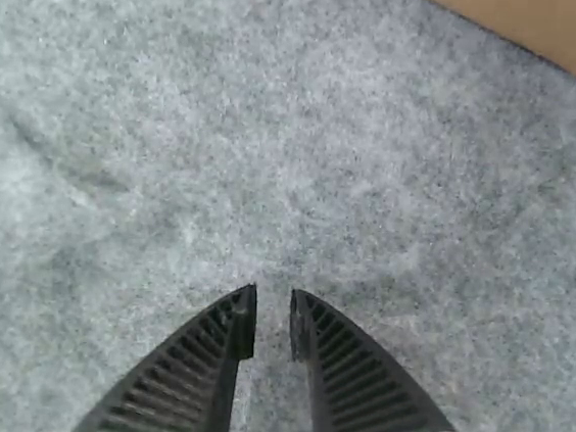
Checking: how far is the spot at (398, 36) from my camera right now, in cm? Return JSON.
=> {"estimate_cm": 15.3}
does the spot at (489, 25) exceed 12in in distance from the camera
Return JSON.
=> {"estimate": false}
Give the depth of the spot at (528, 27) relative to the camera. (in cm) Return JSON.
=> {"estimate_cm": 14.4}
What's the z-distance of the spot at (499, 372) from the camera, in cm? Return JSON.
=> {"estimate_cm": 14.4}
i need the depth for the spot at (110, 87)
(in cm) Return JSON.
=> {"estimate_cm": 14.8}
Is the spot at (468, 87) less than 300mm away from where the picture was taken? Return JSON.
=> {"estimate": true}
